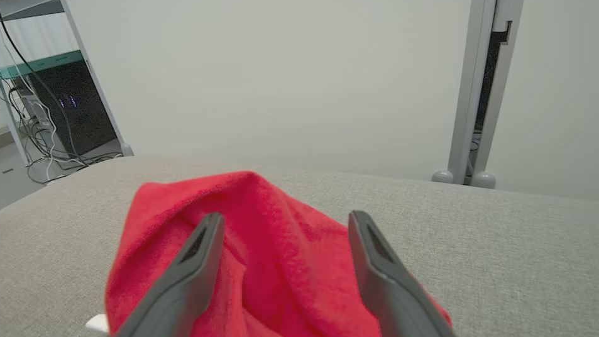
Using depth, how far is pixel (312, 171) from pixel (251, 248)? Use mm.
301
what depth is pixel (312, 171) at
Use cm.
43
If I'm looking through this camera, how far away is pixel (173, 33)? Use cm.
74
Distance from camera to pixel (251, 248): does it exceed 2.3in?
Yes.
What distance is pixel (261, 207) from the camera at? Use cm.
13
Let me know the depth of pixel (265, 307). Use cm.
13
